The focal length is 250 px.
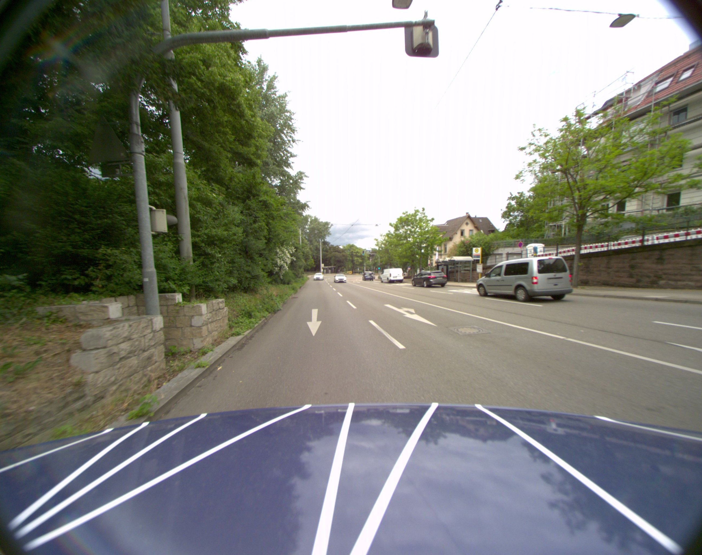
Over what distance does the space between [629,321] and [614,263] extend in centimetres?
979

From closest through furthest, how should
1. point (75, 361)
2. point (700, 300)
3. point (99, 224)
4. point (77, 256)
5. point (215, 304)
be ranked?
point (75, 361) → point (77, 256) → point (99, 224) → point (215, 304) → point (700, 300)

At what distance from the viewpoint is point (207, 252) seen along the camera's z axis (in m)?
7.21

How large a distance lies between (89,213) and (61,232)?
544 mm

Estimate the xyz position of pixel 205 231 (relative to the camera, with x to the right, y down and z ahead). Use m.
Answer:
(-4.60, -1.52, 7.74)

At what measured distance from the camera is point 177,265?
244 inches

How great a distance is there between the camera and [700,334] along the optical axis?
5.30m

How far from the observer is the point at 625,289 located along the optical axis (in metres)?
12.9

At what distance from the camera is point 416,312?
10010 mm

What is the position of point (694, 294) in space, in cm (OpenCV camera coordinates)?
(1397, 57, 1007)

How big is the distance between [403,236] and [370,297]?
20.5 m

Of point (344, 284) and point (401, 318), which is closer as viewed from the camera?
point (401, 318)

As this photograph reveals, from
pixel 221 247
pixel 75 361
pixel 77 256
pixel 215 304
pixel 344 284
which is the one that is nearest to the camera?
pixel 75 361

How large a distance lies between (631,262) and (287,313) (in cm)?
1755

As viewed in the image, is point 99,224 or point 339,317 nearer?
point 99,224

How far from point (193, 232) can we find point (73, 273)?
3.19 meters

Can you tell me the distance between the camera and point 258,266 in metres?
12.3

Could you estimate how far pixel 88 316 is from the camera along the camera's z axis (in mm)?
3519

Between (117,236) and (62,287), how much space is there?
1.23 m

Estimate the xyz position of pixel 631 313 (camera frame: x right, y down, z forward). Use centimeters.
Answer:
(865, 102, 763)

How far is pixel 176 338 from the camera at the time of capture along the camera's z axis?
5041 mm

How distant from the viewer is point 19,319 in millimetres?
3617

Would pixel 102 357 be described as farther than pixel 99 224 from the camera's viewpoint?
No
